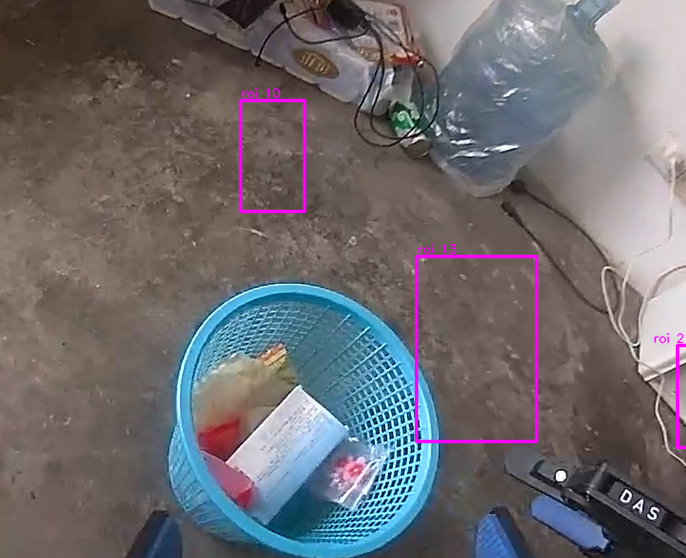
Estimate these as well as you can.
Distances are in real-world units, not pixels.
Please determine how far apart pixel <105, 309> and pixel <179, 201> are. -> around 8 inches
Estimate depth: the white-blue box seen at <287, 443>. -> around 22 inches
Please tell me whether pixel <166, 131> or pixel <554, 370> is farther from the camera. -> pixel <554, 370>
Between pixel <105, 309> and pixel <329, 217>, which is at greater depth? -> pixel <329, 217>
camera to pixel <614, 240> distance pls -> around 52 inches
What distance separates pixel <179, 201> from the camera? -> around 32 inches
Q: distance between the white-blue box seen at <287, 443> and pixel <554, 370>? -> around 26 inches
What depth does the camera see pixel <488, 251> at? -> around 43 inches
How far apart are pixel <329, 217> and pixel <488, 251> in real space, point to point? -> around 14 inches
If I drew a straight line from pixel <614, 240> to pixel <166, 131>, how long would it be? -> around 41 inches
